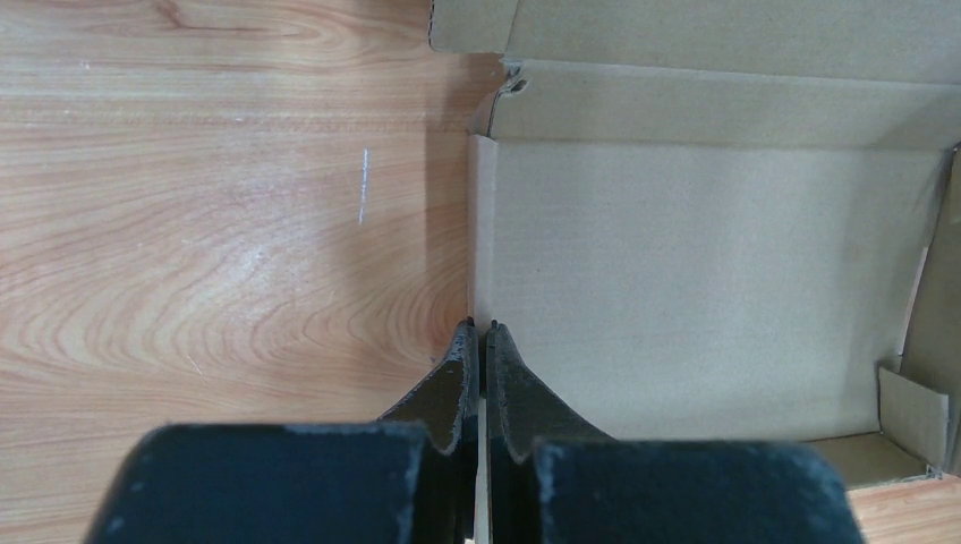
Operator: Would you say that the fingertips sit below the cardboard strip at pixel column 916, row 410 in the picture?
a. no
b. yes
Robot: a.
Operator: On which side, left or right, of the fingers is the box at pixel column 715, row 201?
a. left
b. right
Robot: b.
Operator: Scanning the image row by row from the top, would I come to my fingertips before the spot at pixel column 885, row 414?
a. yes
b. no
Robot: a.
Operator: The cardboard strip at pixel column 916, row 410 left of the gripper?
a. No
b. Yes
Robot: a.
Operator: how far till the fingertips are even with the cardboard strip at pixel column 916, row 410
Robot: 0.9 cm
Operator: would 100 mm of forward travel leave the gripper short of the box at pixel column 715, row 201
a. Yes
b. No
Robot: b.
